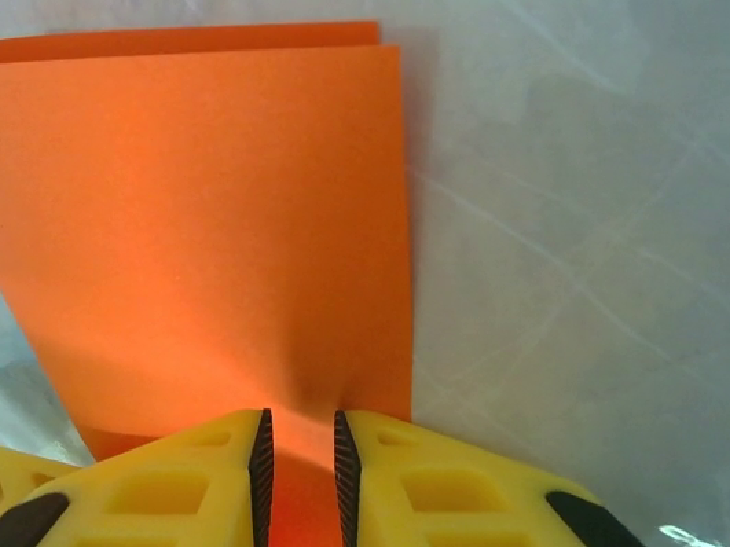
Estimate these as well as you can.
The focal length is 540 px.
<question>How far is the bright orange paper sheet at (179,199) from the end of the gripper fingers (m)? No need to be exact.</question>
<answer>Straight-line range from the fingertips to the bright orange paper sheet at (179,199): 0.05 m.</answer>
